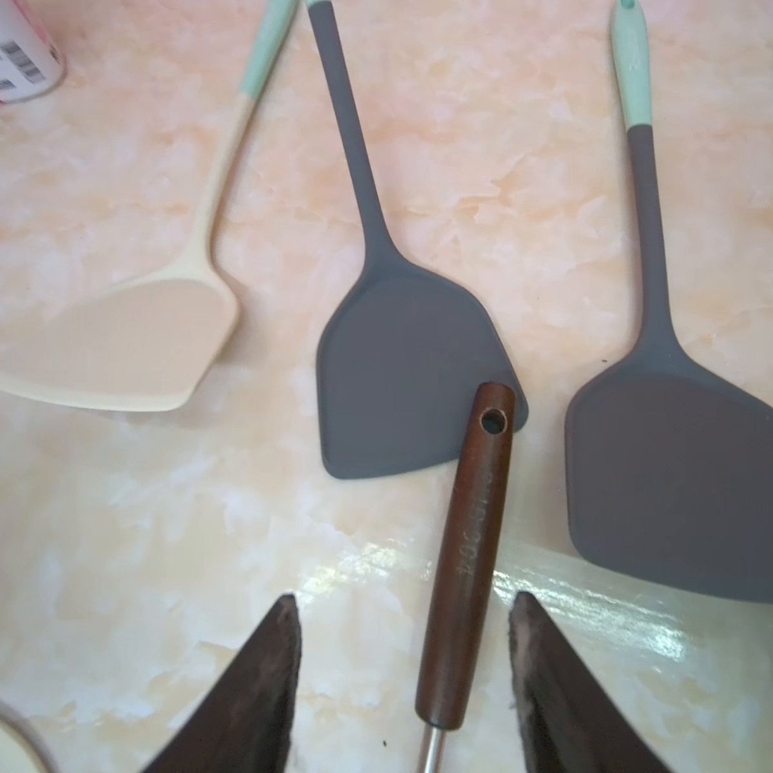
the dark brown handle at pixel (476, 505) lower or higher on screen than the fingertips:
higher
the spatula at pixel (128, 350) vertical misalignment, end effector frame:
up: 1.3 cm
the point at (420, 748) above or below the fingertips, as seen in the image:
below
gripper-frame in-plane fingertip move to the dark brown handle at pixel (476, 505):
right: 2.7 cm, down: 2.5 cm
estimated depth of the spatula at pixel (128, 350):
18.5 cm
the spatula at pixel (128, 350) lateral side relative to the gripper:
left
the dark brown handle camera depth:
16.0 cm
